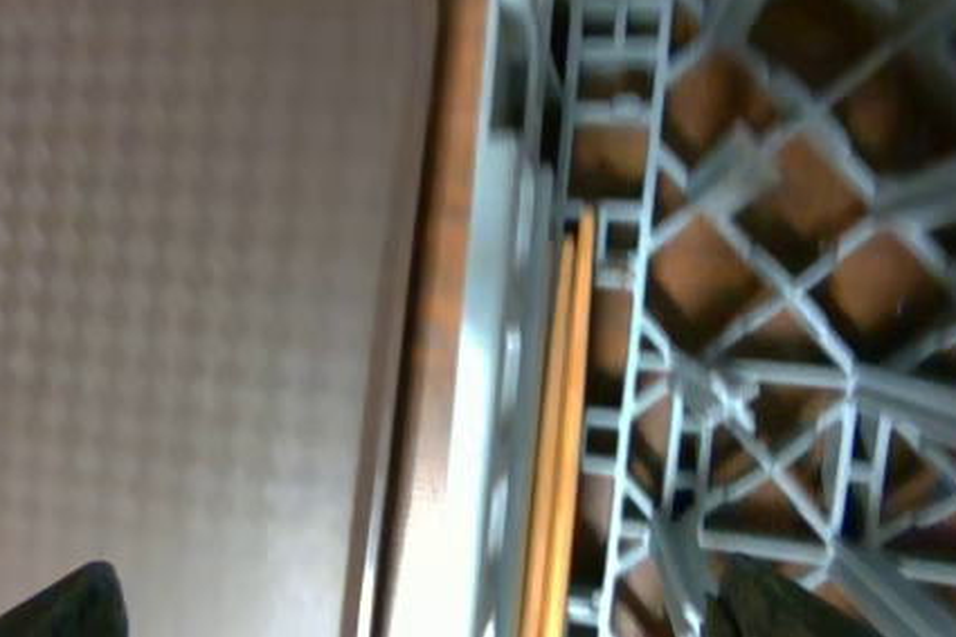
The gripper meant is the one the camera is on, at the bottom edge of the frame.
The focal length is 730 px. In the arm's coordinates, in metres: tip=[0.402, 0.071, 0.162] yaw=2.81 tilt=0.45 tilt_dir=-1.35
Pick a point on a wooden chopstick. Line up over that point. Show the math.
Wooden chopstick: at (565, 471)
Going straight down, the gripper lands at: (483, 497)
Offset right in the picture ≈ 0.015 m
Offset up in the picture ≈ -0.009 m (measured in the arm's xy plane; from this camera angle, the point appears above the landing spot)
Picture right, in the arm's axes = (cos(yaw), sin(yaw)) = (cos(2.81), sin(2.81)) = (-0.946, 0.326)
Picture up, in the arm's axes = (-sin(yaw), cos(yaw)) = (-0.326, -0.946)
Move = offset right · picture right + offset up · picture up = 0.015 · (-0.946, 0.326) + (-0.009) · (-0.326, -0.946) = (-0.011, 0.013) m
New position = tip + move = (0.402, 0.071) + (-0.011, 0.013) = (0.391, 0.084) m
Length of the move = √((-0.011)² + 0.013²) = 0.017 m
Already lined up (within 0.02 m)? 0.017 < 0.02, so yes
